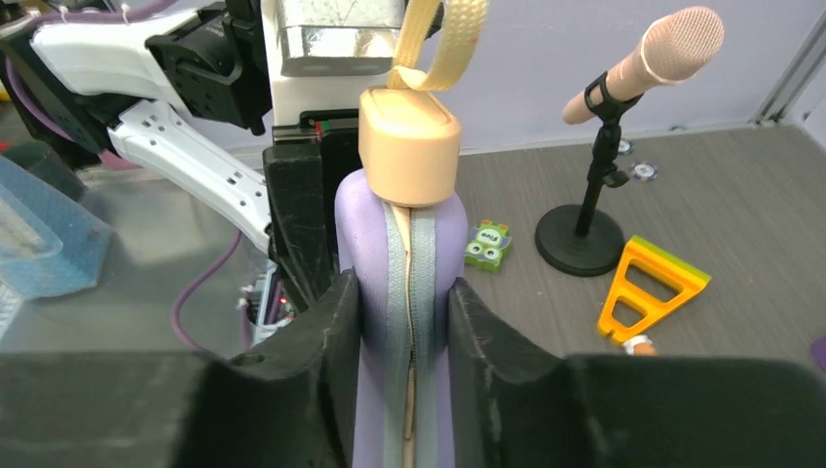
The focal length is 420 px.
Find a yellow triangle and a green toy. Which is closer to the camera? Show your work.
Yellow triangle: pixel (669, 270), depth ≈ 49.6 cm
Green toy: pixel (489, 246), depth ≈ 55.2 cm
Depths: 49.6 < 55.2
Answer: yellow triangle
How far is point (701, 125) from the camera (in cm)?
74.8
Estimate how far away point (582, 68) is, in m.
0.652
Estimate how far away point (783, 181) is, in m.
0.609
